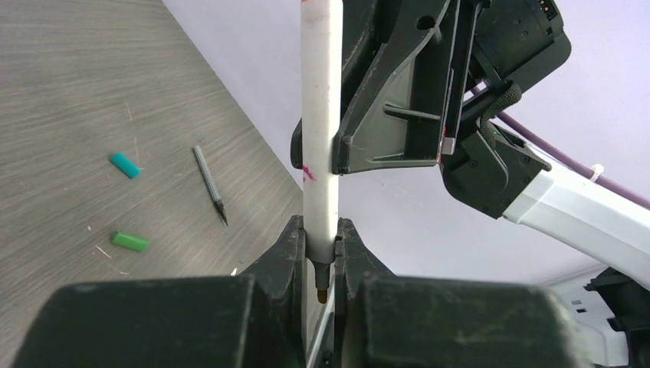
Give me the depth of the point at x=448, y=16.

15 cm from the camera.

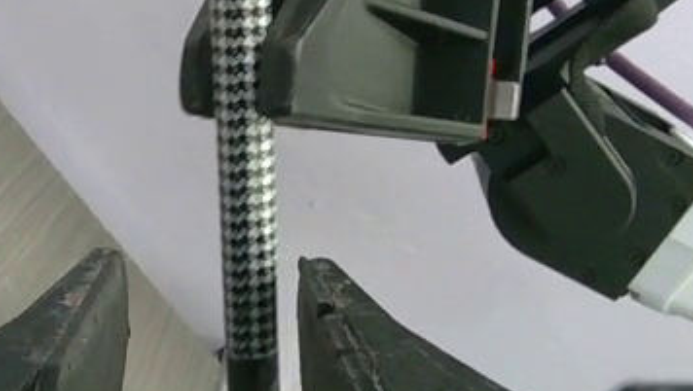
Give me the depth of the point at x=425, y=51.

19 cm from the camera.

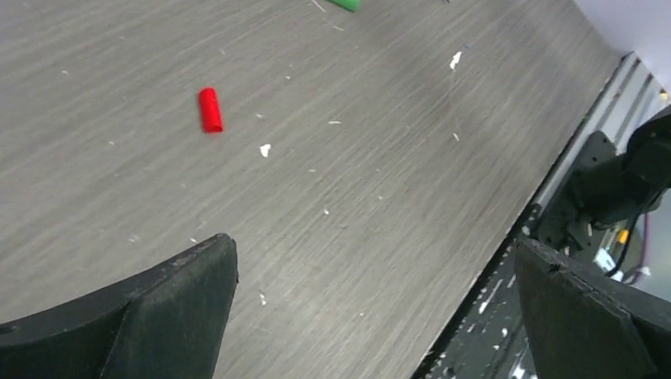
Give me the depth of the point at x=498, y=246.

41 cm from the camera.

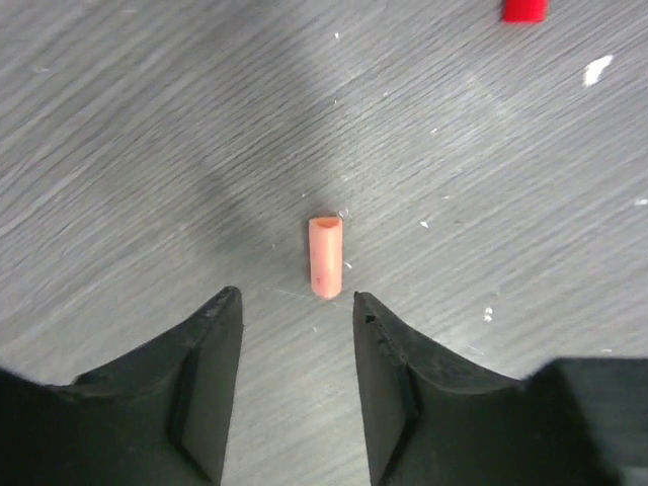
Give me the depth of the point at x=226, y=363.

12 cm from the camera.

